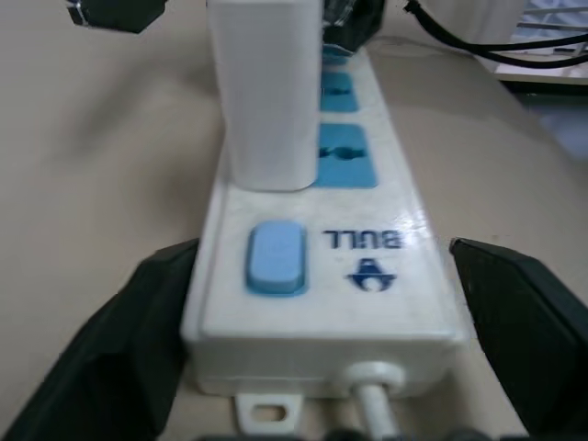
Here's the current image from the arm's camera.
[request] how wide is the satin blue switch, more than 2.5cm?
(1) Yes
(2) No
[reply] 2
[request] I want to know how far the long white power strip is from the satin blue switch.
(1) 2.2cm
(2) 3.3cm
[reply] 1
